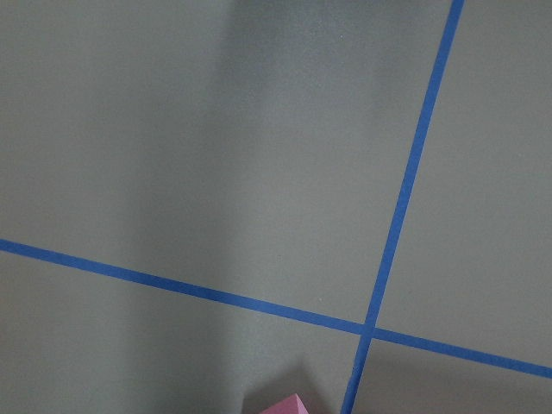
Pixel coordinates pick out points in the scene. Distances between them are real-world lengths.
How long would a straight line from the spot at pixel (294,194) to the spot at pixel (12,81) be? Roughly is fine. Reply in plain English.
Around 26 centimetres, point to point.
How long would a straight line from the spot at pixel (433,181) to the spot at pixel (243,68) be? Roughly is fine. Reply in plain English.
Around 19 centimetres, point to point.
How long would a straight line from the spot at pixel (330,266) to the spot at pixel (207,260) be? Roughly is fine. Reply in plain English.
Around 11 centimetres, point to point.
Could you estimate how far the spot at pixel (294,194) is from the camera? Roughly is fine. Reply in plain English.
I'd say 35 centimetres.
